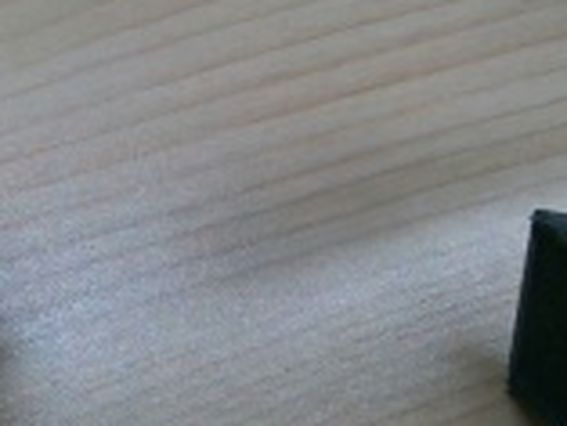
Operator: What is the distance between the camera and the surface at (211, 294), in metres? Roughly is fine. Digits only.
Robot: 0.11
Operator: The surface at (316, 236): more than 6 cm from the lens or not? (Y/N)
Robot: Y
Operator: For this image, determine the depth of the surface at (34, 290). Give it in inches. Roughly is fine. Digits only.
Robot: 4
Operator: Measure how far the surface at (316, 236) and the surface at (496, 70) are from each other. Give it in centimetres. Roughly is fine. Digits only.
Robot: 5
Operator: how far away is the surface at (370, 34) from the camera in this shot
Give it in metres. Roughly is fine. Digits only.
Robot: 0.14
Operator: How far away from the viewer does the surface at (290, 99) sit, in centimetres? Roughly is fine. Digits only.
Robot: 13
